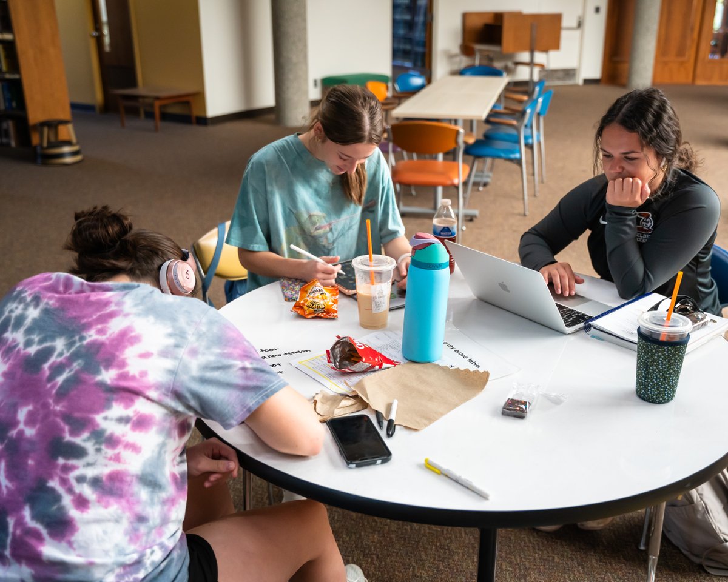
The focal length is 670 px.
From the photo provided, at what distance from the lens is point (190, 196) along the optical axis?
18.2ft

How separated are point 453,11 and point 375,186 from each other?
9359mm

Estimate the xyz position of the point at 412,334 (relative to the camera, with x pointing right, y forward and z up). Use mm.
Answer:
(98, 1339, -87)

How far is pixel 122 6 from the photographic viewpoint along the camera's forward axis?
8.57 meters

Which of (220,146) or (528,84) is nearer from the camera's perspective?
(220,146)

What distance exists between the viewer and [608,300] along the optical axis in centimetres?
171

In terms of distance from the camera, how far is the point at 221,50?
8250 mm

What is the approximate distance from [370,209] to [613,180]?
731 millimetres

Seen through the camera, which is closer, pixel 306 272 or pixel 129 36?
pixel 306 272

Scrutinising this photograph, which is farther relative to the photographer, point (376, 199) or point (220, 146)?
point (220, 146)

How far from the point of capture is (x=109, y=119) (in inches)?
353

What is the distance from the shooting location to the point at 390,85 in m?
10.4

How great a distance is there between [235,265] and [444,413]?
1359 millimetres

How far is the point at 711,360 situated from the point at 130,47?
8.97m

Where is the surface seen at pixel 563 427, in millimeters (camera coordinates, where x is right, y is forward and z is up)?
(346, 1151, -236)

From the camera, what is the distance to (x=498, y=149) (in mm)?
4824

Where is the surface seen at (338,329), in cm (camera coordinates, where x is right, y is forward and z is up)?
(-6, 155, -9)

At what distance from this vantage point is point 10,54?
270 inches

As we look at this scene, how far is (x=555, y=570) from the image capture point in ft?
5.84

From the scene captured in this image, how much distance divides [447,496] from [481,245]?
3502mm

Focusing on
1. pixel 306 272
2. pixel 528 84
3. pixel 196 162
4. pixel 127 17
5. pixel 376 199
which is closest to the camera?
pixel 306 272

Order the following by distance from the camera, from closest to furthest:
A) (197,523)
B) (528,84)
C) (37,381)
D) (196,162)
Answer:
(37,381), (197,523), (196,162), (528,84)

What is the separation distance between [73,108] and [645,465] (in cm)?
1038
